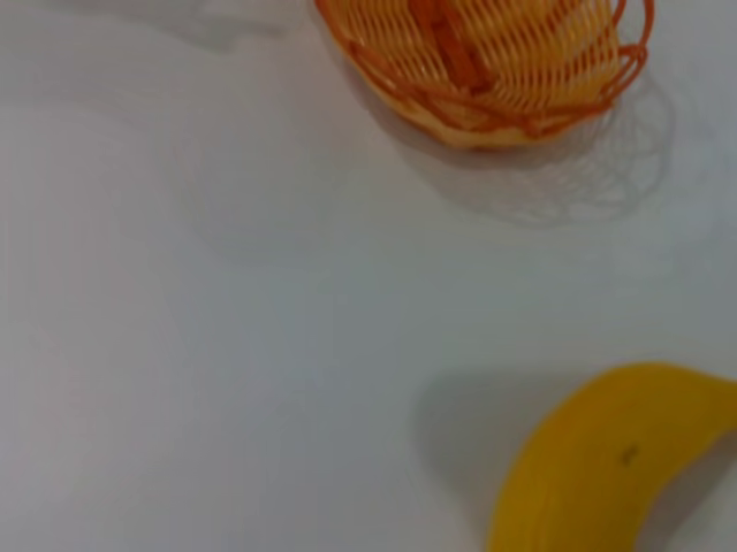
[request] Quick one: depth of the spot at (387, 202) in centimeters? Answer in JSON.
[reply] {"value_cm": 27.5}
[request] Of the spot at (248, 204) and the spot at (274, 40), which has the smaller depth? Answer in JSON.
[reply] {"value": "spot at (248, 204)"}
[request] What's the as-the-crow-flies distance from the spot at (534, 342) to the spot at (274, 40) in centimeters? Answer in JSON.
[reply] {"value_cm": 17.9}
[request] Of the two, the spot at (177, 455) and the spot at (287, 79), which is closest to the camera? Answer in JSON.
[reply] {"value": "spot at (177, 455)"}
